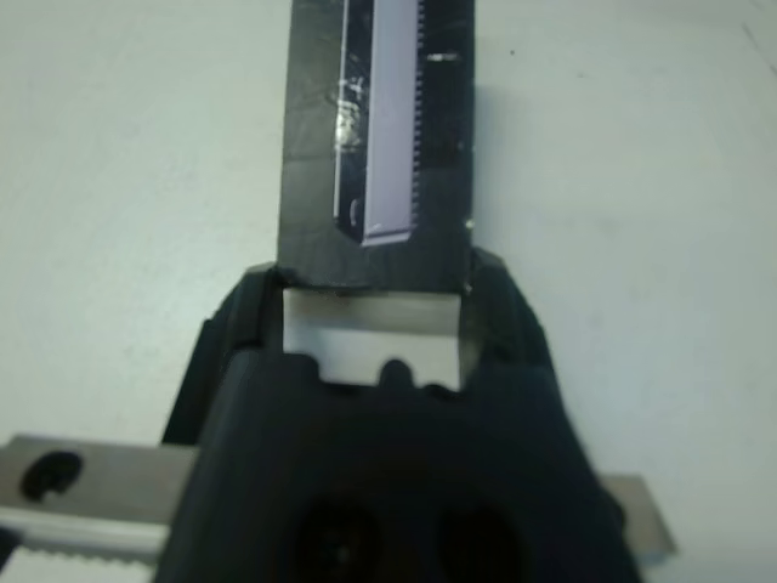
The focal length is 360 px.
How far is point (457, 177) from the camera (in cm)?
9.4
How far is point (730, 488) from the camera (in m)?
0.093
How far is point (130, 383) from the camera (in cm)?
10.9
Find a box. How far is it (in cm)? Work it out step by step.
Position in the image: (376, 191)
Endpoints: (284, 143), (471, 146)
Size in pixels = sqrt((471 - 284)^2 + (146 - 143)^2) = 187 px
Physical size: about 5.2 cm
Depth = focal length * physical size / size in pixels = 360 * 5.2 / 187 = 10.0 cm
